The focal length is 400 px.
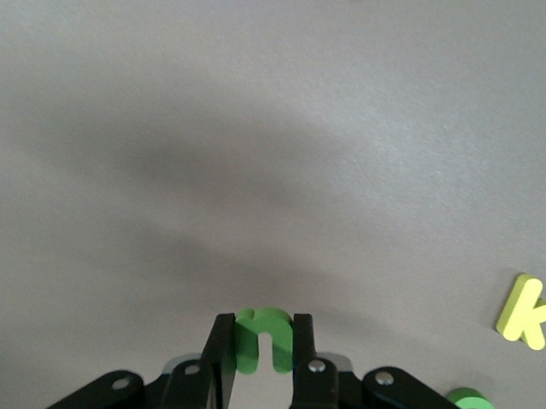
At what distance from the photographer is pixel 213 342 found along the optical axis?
0.138 m

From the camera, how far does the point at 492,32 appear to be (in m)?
0.175

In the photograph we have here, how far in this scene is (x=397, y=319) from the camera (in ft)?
0.653

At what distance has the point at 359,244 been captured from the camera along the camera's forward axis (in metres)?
0.194

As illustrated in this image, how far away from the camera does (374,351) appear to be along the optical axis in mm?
202

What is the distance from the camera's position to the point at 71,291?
0.205m

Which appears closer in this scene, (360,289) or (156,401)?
(156,401)

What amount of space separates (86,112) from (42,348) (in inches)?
4.87

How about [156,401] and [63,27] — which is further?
[63,27]

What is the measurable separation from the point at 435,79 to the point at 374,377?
136 millimetres

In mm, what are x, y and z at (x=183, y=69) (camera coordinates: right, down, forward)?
(-42, -63, 184)

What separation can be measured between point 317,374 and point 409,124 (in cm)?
12.3

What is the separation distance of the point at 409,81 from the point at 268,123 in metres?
0.069

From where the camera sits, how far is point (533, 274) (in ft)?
0.629

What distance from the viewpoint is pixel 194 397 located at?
10.3cm

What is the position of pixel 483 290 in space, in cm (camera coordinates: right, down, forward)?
(10.6, 4.3, 19.4)
